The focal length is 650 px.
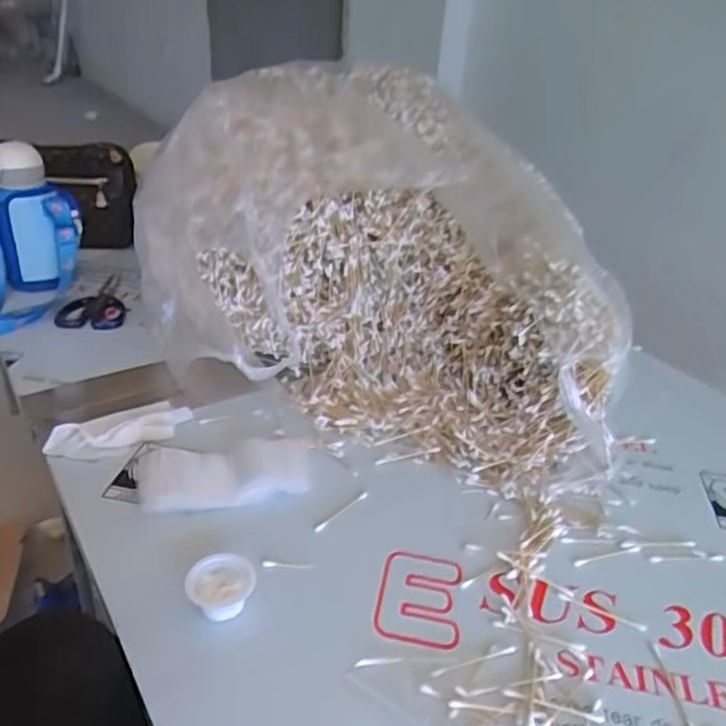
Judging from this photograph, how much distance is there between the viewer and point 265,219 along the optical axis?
29.72 inches

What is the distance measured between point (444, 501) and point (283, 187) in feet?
1.345

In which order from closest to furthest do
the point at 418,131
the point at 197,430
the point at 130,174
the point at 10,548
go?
the point at 197,430
the point at 418,131
the point at 130,174
the point at 10,548

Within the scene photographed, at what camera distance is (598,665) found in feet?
1.674

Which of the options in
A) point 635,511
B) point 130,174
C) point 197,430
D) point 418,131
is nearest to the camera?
point 635,511

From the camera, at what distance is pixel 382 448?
718 millimetres

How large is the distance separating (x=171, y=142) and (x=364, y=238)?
9.76 inches

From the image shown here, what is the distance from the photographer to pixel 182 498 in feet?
2.007

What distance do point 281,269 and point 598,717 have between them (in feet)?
1.786

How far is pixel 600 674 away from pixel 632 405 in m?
0.383

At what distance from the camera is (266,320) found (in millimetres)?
772

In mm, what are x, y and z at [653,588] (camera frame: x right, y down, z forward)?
(258, 201, 579)

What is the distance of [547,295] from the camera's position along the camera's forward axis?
2.235ft

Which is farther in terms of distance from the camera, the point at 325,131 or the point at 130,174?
the point at 130,174

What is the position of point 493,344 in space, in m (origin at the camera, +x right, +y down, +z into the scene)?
(0.158, -0.022, 0.790)

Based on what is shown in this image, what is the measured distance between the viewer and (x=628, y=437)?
75.9 centimetres

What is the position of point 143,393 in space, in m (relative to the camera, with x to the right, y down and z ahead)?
(-0.264, 0.037, 0.783)

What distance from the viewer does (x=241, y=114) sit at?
0.761m

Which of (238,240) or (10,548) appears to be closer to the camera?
(238,240)

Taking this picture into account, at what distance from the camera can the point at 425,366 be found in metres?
0.829

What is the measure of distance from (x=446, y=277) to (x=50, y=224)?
0.588 meters

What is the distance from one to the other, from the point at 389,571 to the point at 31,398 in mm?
491

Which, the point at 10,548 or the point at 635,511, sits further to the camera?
the point at 10,548
